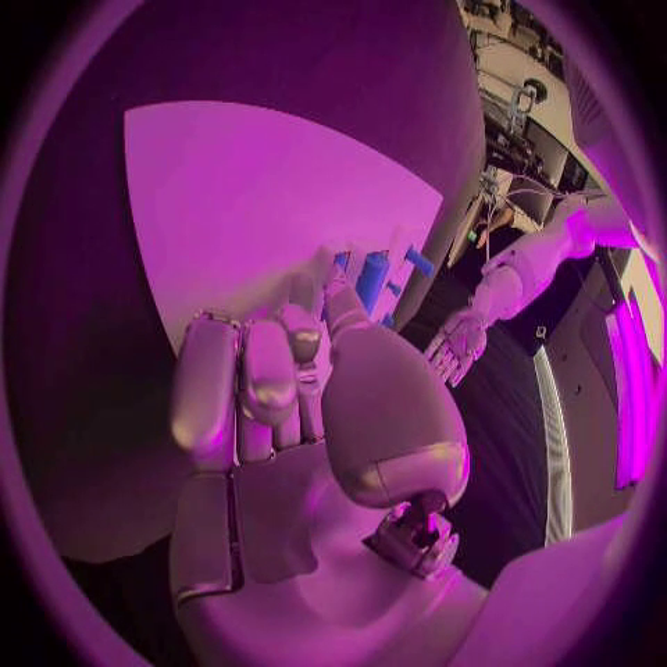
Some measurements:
Operator: Checking: how far is the task board seen at [238, 209] from my camera right now? (Unit: inches) Digits only.
Robot: 3.0
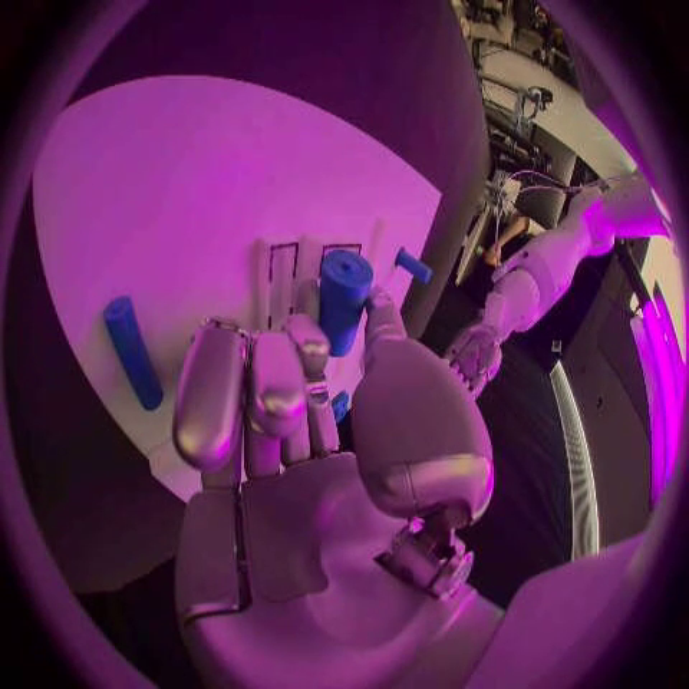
Operator: Checking: how far is pixel [274, 251] from my camera right now? (Unit: inches) Digits only.
Robot: 3.9
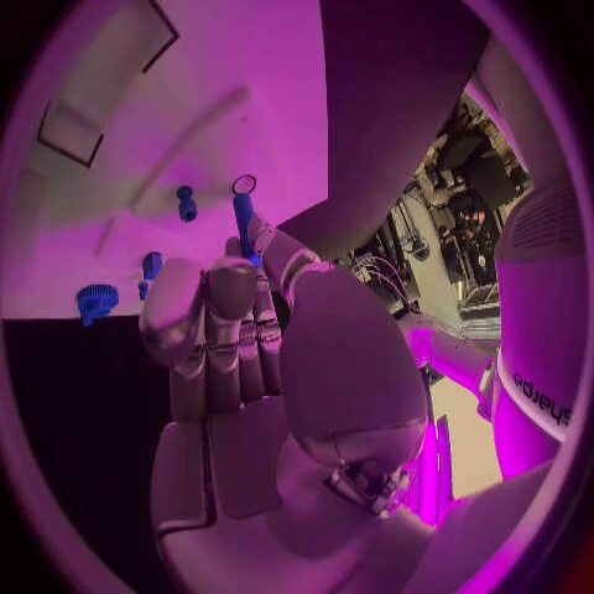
Operator: Checking: how far is pixel [181, 163] from my camera right now? (Unit: inches) Digits only.
Robot: 3.3
